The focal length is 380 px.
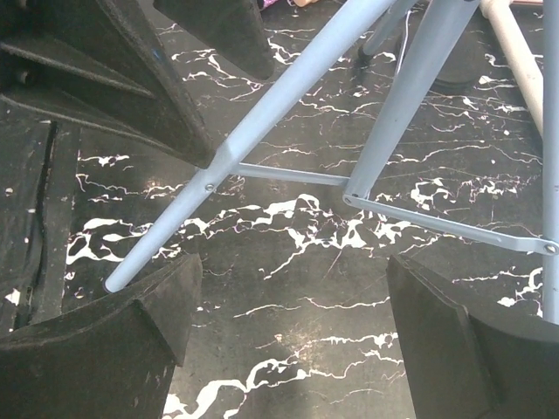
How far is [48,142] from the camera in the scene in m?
0.364

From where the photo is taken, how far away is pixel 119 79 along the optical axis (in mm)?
139

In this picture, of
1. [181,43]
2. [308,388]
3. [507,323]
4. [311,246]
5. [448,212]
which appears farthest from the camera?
[181,43]

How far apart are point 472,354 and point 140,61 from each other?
132mm

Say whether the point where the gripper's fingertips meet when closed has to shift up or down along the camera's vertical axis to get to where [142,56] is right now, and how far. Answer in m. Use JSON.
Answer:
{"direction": "up", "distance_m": 0.072}

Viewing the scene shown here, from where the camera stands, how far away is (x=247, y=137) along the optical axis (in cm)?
18.3

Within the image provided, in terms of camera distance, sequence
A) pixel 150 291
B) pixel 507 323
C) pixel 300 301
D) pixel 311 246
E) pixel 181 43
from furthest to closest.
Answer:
1. pixel 181 43
2. pixel 311 246
3. pixel 300 301
4. pixel 150 291
5. pixel 507 323

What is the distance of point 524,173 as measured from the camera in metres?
0.388

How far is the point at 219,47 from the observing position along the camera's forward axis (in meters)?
0.225

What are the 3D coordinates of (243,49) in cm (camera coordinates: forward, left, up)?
(22.1, 2.1, 9.3)

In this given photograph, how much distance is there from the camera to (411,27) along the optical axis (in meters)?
0.472

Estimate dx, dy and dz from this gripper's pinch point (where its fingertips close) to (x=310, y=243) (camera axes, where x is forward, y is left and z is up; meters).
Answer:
(0.185, -0.022, -0.009)

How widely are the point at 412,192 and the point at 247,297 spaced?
18.8cm

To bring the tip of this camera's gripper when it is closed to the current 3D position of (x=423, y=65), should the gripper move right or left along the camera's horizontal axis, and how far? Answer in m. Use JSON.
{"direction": "right", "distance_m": 0.067}

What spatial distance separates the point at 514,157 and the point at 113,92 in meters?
0.405

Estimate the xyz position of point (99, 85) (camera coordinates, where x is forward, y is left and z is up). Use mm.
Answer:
(146, 68, 47)

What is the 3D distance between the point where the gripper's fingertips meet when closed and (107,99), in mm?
95

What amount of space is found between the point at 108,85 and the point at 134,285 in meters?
0.080

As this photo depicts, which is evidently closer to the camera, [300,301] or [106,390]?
[106,390]

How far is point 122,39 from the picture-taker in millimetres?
128

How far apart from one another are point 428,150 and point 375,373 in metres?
0.231

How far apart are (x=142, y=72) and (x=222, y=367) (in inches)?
8.79

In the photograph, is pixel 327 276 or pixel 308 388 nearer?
pixel 308 388

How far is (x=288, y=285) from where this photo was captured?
315 mm

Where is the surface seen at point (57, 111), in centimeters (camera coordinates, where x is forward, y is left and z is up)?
(14.7, 8.4, 3.7)

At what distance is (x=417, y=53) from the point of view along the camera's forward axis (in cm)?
18.5

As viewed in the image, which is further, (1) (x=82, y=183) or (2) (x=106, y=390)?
(1) (x=82, y=183)
